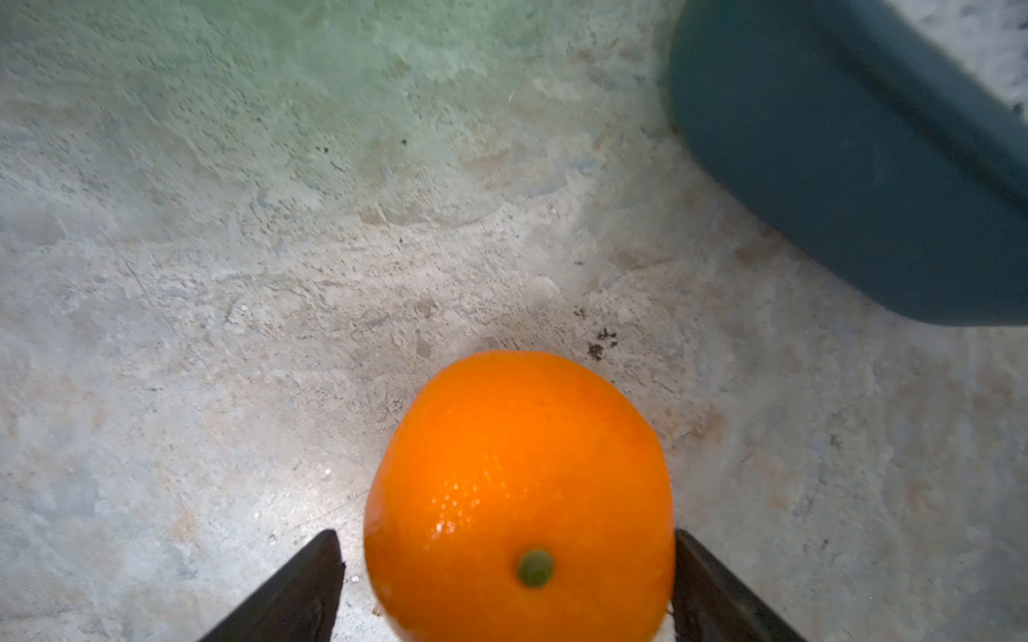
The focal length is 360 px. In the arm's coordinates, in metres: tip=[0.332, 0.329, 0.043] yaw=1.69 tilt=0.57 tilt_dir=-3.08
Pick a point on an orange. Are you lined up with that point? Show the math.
Orange: pixel (516, 489)
Where the gripper would land: (500, 546)
Gap right in the image ≈ 0.002 m
Gap up in the image ≈ 0.021 m
Image right, in the arm's axes = (cos(yaw), sin(yaw)) = (cos(1.69), sin(1.69)) = (-0.119, 0.993)
Image up, in the arm's axes = (-sin(yaw), cos(yaw)) = (-0.993, -0.119)
Move = gap right · image right + gap up · image up = 0.002 · (-0.119, 0.993) + 0.021 · (-0.993, -0.119) = (-0.021, -0.001) m
Goal = tip + move = (0.332, 0.329) + (-0.021, -0.001) = (0.311, 0.328) m
Distance to move = √((-0.021)² + (-0.001)²) = 0.021 m
Lined up (within 0.02 m)? 0.021 ≥ 0.02, so no
